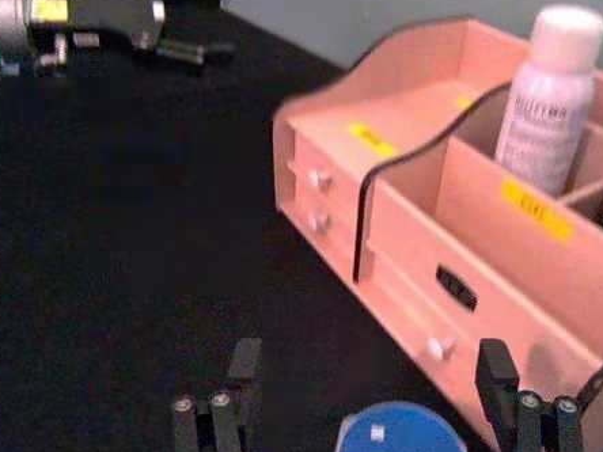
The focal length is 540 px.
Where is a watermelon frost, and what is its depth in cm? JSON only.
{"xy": [399, 441], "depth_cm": 22.4}
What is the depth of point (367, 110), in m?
0.418
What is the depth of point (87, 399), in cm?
29.5
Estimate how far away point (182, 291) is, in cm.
36.6
